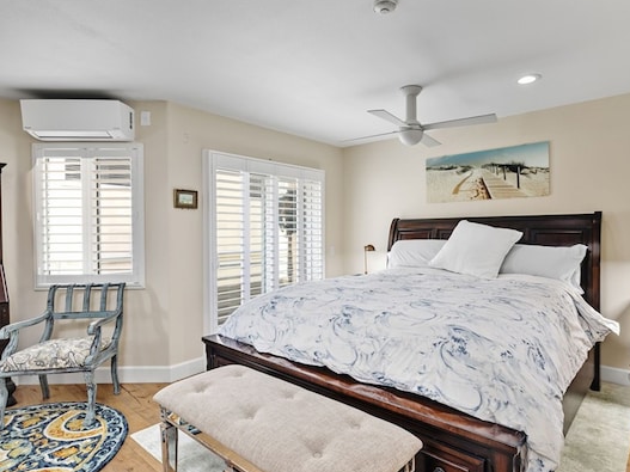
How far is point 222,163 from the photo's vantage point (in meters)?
3.83

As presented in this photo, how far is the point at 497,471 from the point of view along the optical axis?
4.46 feet

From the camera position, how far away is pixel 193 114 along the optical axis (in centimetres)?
364

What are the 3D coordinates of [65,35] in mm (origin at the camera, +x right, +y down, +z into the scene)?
(-1463, -1180, 2271)

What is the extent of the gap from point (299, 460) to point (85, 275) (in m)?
2.93

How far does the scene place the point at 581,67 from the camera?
257 centimetres

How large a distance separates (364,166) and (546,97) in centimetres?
230

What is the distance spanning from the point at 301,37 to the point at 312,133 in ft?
7.36

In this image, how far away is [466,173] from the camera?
397 centimetres

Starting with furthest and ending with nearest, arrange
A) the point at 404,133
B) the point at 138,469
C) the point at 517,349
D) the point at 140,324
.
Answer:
the point at 140,324, the point at 404,133, the point at 138,469, the point at 517,349

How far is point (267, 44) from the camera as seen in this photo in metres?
2.35

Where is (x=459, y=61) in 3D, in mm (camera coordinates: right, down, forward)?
(1007, -1210, 2529)

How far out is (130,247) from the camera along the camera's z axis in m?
3.47

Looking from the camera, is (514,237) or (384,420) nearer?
(384,420)

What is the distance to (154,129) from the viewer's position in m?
3.46

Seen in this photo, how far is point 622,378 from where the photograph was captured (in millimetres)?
3099

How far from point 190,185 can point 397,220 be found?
2.39 meters

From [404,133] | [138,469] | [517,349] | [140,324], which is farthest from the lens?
[140,324]

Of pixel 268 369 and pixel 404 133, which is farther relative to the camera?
pixel 404 133

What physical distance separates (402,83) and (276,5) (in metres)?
1.31

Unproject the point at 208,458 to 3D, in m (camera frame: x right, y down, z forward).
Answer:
(-0.63, 1.33, 2.25)

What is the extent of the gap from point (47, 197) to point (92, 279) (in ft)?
2.65

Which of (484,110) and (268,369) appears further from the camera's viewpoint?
(484,110)
